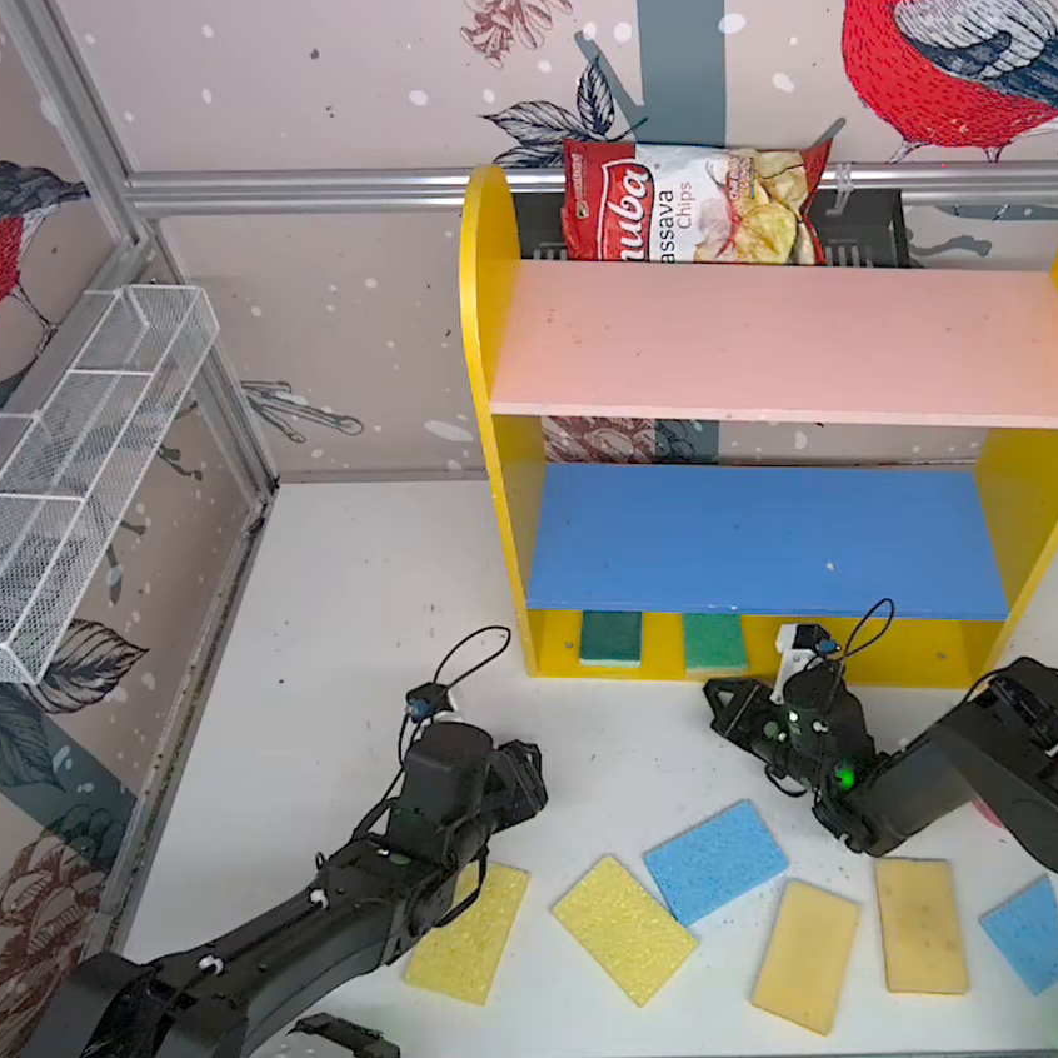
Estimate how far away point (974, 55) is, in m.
0.883
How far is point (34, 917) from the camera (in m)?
0.828
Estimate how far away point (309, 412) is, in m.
1.200
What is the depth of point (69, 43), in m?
0.836
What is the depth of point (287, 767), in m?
0.973
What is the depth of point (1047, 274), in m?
0.841
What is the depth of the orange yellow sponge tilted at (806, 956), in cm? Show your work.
Opposite edges: (790, 1021), (823, 891)
Actual span: about 11.6 cm
Span in the image = sqrt((823 - 790)^2 + (1021 - 891)^2) = 134 px
Focal length: about 910 px
Depth = focal length * actual span / span in the image = 910 * 11.6 / 134 = 78.8 cm
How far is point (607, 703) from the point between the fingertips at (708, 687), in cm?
11.4
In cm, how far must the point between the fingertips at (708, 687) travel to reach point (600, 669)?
12.3
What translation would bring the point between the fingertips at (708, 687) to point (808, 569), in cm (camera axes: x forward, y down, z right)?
-5.2, -13.0, 10.1
